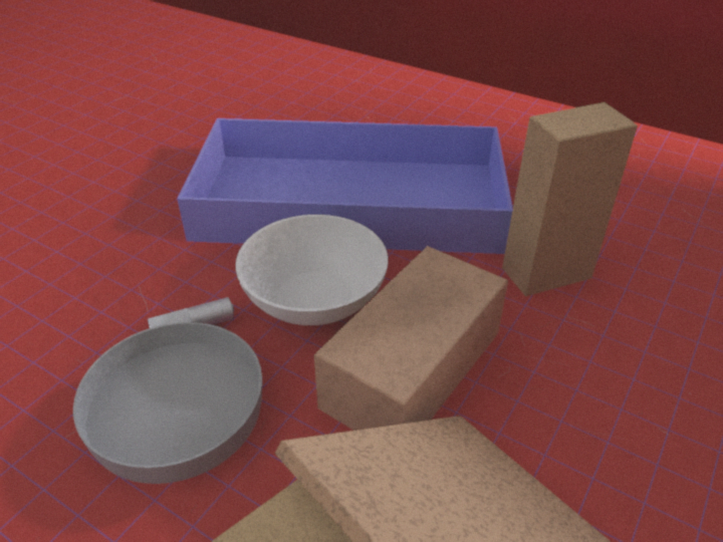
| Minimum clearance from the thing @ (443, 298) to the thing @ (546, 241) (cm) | 4 cm |
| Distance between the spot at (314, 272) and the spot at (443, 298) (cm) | 11 cm |
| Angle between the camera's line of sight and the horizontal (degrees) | 41 deg |
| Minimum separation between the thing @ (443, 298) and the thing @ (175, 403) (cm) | 3 cm |
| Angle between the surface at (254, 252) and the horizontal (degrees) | 69 deg |
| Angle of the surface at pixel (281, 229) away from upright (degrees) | 14 deg |
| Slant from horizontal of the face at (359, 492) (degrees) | 36 deg |
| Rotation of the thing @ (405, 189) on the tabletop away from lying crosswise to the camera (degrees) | 4 deg |
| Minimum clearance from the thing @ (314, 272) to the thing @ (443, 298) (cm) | 1 cm |
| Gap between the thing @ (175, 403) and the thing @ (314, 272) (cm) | 2 cm |
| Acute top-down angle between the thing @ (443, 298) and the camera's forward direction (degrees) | 36 deg |
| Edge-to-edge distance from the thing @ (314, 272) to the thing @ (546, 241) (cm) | 9 cm |
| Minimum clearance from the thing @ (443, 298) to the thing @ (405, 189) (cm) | 5 cm |
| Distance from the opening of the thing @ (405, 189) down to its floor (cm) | 3 cm |
